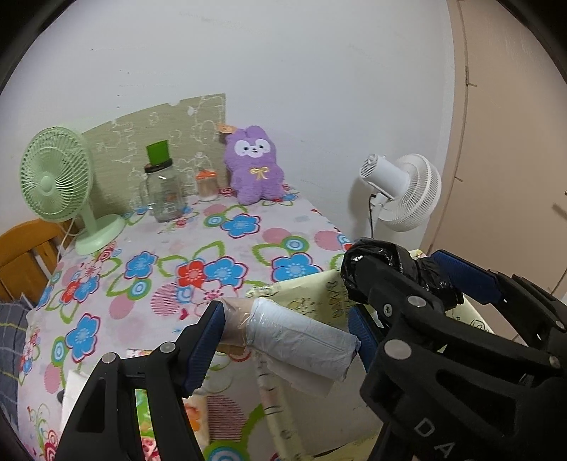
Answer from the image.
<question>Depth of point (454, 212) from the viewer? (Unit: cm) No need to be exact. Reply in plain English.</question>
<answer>From where the picture was taken, point (454, 212) is about 88 cm away.</answer>
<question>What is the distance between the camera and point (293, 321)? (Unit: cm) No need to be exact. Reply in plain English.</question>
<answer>From the lens, point (293, 321) is about 10 cm away.</answer>
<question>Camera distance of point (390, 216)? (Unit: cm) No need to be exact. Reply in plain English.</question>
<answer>The z-distance from the camera to point (390, 216) is 66 cm.</answer>
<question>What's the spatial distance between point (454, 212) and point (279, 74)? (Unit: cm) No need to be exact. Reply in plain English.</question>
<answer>Straight-line distance, point (454, 212) to point (279, 74): 103 cm.</answer>
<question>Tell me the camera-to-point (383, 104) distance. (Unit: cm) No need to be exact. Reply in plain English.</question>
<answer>The z-distance from the camera to point (383, 104) is 63 cm.</answer>
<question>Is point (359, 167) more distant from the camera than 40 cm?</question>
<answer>Yes.</answer>
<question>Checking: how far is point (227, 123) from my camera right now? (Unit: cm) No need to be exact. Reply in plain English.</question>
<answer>Point (227, 123) appears at a camera distance of 52 cm.</answer>
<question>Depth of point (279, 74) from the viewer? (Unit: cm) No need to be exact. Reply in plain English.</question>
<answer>The distance from the camera to point (279, 74) is 48 cm.</answer>
